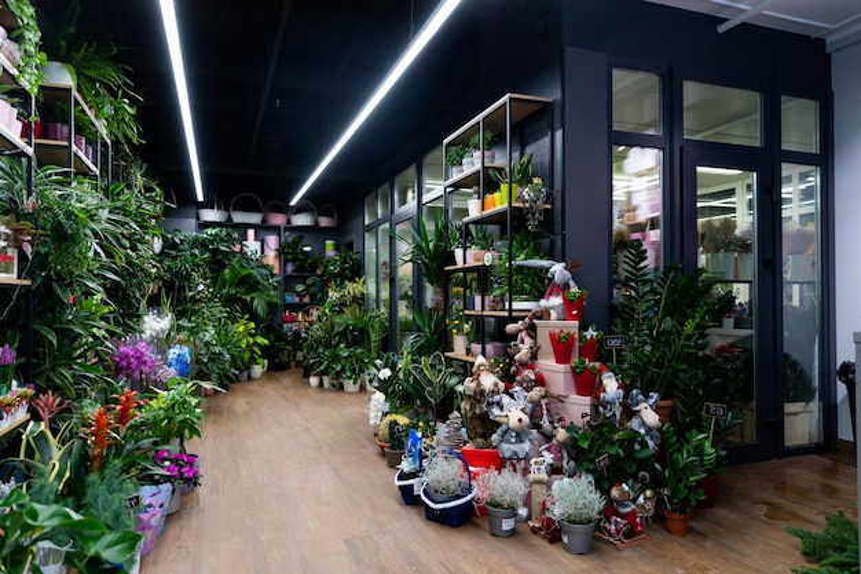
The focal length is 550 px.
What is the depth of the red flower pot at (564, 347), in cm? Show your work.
Endpoints: (562, 330), (562, 364)
True size: about 19.7 cm
Apparent size = 364 - 330 = 34 px
Depth = focal length * true size / apparent size = 550 * 19.7 / 34 = 318.7 cm
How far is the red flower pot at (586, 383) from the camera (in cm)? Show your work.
Endpoints: (587, 367), (587, 396)
True size: about 16.4 cm
Apparent size = 396 - 367 = 29 px
Depth = focal length * true size / apparent size = 550 * 16.4 / 29 = 311.0 cm
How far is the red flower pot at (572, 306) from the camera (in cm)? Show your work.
Endpoints: (580, 294), (580, 320)
True size: about 15.3 cm
Apparent size = 320 - 294 = 26 px
Depth = focal length * true size / apparent size = 550 * 15.3 / 26 = 323.7 cm
